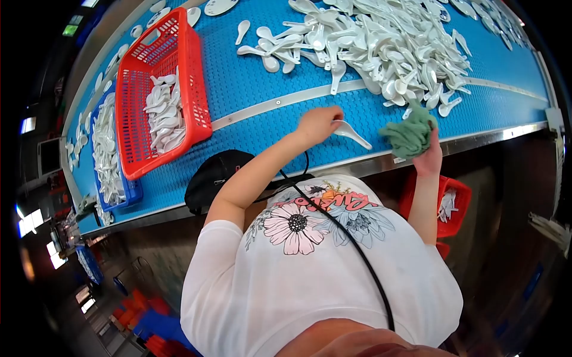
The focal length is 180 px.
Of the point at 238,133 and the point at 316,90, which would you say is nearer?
the point at 316,90

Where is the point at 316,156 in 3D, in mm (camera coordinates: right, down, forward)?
(50, -77, 502)

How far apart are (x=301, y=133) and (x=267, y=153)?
0.08 m

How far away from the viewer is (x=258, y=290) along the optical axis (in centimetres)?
16.9

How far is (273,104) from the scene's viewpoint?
0.48 m

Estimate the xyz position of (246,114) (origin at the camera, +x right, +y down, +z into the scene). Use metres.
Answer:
(-0.152, -0.207, 0.495)

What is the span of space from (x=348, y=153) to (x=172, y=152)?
0.46 m

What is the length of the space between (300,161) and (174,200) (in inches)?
19.71

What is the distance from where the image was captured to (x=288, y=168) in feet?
1.70

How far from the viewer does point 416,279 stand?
6.66 inches

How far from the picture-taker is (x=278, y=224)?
0.25 meters

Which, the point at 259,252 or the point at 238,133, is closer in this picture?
the point at 259,252

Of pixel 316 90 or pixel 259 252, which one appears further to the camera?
pixel 316 90

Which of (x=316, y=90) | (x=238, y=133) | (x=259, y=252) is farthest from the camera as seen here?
(x=238, y=133)

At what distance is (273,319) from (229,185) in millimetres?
258

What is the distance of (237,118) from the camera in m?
0.50

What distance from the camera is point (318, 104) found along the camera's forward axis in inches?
18.69

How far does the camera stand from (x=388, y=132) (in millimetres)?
390

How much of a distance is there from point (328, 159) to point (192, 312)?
1.528 ft

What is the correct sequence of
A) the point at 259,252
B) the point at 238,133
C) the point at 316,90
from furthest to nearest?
the point at 238,133, the point at 316,90, the point at 259,252

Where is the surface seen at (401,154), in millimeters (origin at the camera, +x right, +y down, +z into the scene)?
(242, -71, 379)

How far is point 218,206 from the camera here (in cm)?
32.4

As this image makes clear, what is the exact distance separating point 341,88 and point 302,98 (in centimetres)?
11.9
